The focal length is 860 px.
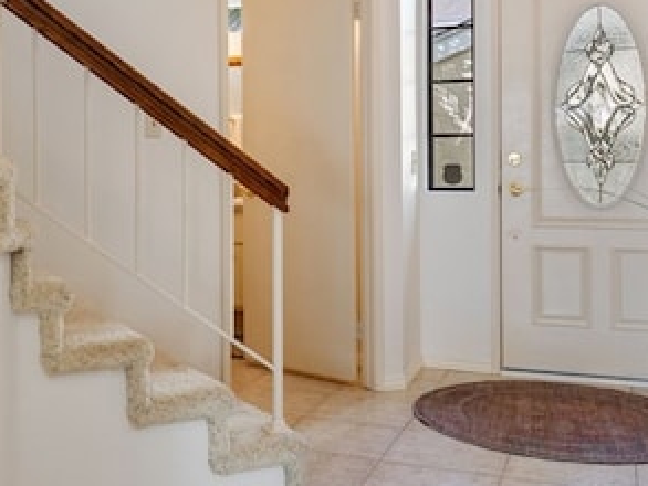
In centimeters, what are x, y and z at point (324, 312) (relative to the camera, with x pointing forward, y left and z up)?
(435, 1, -35)

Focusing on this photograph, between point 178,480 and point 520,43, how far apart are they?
9.12 ft

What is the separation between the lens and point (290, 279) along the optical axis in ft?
14.6

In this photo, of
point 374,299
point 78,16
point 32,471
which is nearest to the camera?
point 32,471

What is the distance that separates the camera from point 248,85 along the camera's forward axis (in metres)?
4.65

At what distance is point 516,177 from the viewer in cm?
439

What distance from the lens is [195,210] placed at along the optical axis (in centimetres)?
365

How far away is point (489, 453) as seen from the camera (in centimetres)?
335

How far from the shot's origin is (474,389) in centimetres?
419

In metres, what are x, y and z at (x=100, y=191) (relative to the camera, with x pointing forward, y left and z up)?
(3.44, 0.92, 0.21)

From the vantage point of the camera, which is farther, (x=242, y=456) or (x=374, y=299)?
(x=374, y=299)

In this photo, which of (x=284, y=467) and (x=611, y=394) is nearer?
(x=284, y=467)

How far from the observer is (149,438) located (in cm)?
262

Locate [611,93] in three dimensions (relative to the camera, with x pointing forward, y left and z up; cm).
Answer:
(425, -136, 72)

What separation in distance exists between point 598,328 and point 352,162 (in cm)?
143

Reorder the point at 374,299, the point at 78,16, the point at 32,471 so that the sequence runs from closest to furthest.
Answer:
the point at 32,471
the point at 78,16
the point at 374,299

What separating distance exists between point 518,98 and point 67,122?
224 centimetres

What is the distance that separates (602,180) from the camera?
169 inches

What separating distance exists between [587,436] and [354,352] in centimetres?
113

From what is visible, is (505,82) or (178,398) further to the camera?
(505,82)

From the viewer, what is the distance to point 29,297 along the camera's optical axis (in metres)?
2.33

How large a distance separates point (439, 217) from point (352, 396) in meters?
1.05

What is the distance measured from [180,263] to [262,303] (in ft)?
3.46
